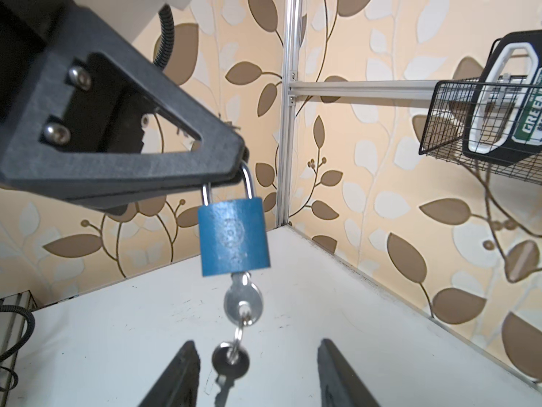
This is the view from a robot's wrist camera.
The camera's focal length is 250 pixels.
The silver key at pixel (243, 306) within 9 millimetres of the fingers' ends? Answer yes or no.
No.
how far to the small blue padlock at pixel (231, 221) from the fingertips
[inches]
The small blue padlock at pixel (231, 221) is 1.9 inches away.
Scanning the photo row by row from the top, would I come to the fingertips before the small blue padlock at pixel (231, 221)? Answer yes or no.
No.
